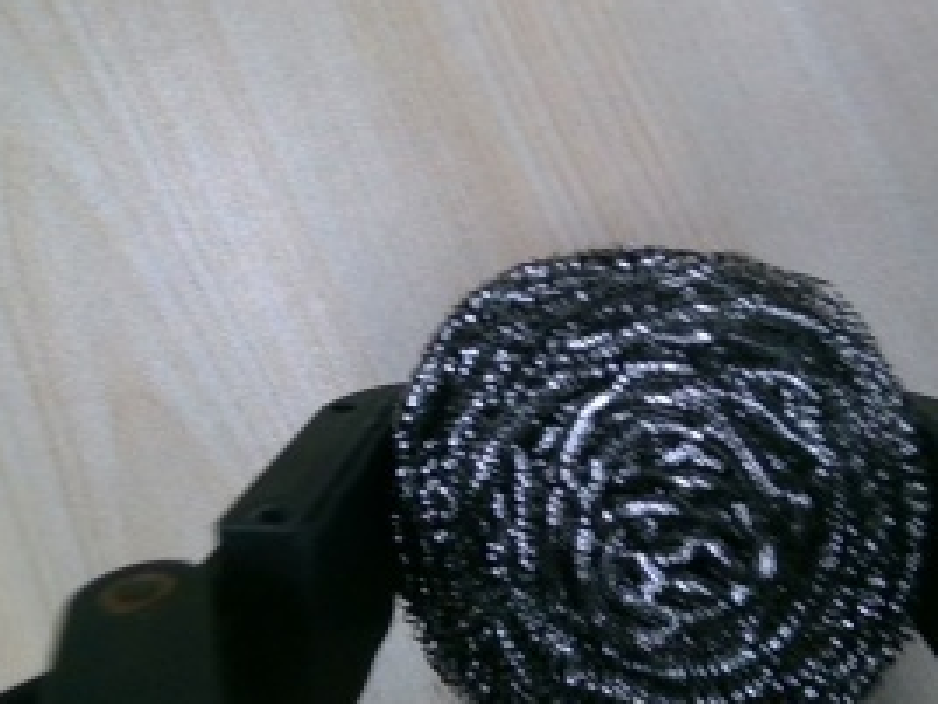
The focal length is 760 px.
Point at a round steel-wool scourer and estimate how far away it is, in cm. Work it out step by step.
Pixel: (663, 513)
Endpoints: (397, 518), (922, 518)
Span in the image = 922 - 397 = 525 px
True span ~ 4.8 cm
Distance from the camera = focal length * true span / span in the image = 760 * 4.8 / 525 = 6.9 cm
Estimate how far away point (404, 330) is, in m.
0.115
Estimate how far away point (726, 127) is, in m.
0.113
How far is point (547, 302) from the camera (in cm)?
7.2
